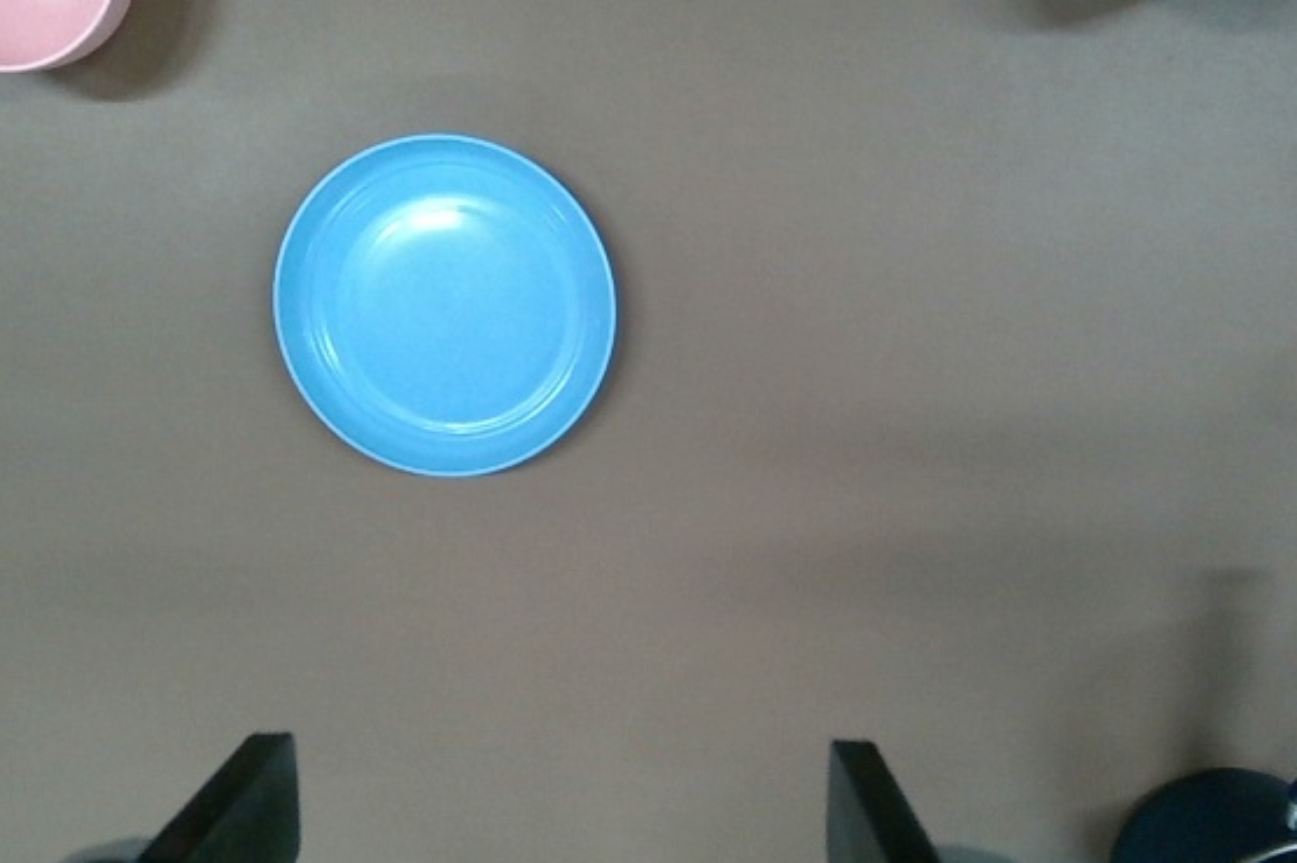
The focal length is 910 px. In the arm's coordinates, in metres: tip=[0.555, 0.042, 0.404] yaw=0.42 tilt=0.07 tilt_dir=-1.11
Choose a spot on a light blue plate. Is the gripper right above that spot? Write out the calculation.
Light blue plate: at (449, 302)
Where the gripper would land: (605, 406)
Error right in the picture ≈ -0.093 m
Error up in the picture ≈ 0.067 m
Picture right, in the arm's axes = (cos(yaw), sin(yaw)) = (cos(0.42), sin(0.42)) = (0.913, 0.408)
Picture up, in the arm's axes = (-sin(yaw), cos(yaw)) = (-0.408, 0.913)
Move = error right × picture right + error up × picture up = -0.093 × (0.913, 0.408) + 0.067 × (-0.408, 0.913) = (-0.112, 0.023) m
Goal = tip + move = (0.555, 0.042) + (-0.112, 0.023) = (0.443, 0.065) m
Distance to move = √((-0.112)² + 0.023²) = 0.114 m
Lined up (within 0.02 m)? 0.114 ≥ 0.02, so no
